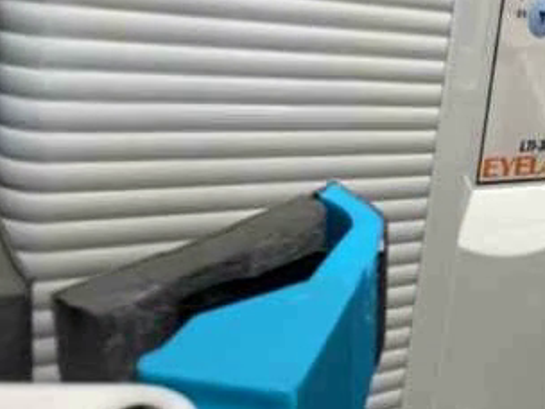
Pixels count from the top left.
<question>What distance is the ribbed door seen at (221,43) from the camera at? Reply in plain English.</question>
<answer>The ribbed door seen at (221,43) sits about 0.18 metres away.</answer>
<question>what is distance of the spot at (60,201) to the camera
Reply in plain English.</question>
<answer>The depth is 0.18 metres.</answer>
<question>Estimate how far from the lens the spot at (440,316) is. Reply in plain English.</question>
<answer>I'd say 0.24 metres.</answer>
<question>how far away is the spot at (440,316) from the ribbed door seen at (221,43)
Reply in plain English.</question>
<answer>About 0.11 metres apart.</answer>
